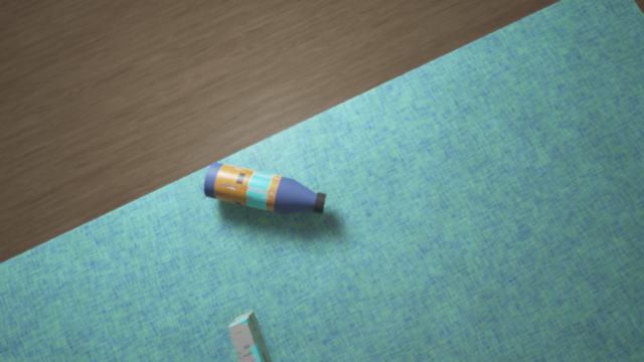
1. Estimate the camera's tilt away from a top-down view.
8 degrees.
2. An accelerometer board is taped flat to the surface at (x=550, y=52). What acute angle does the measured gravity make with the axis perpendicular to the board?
0 degrees.
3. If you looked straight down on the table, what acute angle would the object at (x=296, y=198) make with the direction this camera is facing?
76 degrees.
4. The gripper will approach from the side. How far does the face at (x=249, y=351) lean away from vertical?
90 degrees.
